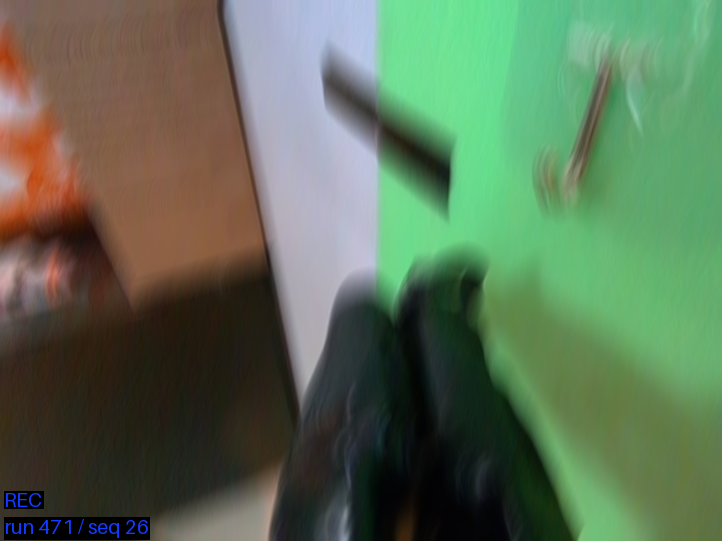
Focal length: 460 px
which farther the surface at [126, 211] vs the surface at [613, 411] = the surface at [126, 211]
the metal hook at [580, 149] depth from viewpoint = 0.09 m
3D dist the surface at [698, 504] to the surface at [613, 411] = 0.02 m
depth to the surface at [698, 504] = 0.09 m
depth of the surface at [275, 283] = 0.61 m
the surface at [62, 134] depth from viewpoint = 0.41 m
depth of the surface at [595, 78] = 0.09 m
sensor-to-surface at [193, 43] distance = 0.41 m
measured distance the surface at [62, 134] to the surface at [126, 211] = 0.09 m
